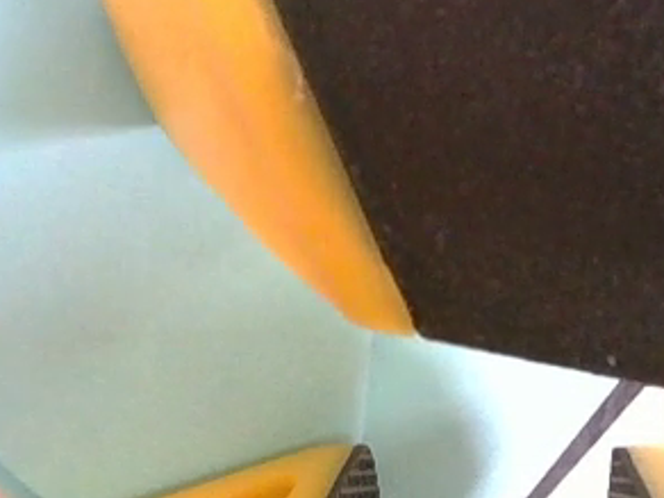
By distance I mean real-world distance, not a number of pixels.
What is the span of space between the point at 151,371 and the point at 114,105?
0.025 meters

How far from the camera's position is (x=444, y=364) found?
102 millimetres

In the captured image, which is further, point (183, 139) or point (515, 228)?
point (183, 139)

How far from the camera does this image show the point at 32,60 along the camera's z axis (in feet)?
0.265

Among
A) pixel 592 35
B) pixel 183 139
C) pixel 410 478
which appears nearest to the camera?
pixel 592 35

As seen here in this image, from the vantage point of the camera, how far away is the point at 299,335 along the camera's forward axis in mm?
94

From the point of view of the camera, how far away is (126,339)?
0.286ft

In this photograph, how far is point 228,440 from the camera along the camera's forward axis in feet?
0.304

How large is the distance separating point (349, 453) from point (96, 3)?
0.155ft

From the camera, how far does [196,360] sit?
0.090 m

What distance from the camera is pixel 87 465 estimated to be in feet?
0.286

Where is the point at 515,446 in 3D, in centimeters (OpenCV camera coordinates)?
(2.2, 2.3, 10.8)

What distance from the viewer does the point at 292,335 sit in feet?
0.308

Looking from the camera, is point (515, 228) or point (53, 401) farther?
point (53, 401)

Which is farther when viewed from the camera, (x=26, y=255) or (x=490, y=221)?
(x=26, y=255)

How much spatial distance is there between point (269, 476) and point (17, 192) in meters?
0.033

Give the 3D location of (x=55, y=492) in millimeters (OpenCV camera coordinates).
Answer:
(-24, 21, 87)

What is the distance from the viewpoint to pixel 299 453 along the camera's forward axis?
0.292 feet

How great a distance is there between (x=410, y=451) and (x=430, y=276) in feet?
0.177

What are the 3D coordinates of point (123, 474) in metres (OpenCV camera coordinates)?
(-0.019, 0.020, 0.089)

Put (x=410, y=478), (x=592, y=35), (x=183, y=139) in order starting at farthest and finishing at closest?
(x=410, y=478)
(x=183, y=139)
(x=592, y=35)

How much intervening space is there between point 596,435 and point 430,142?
78mm
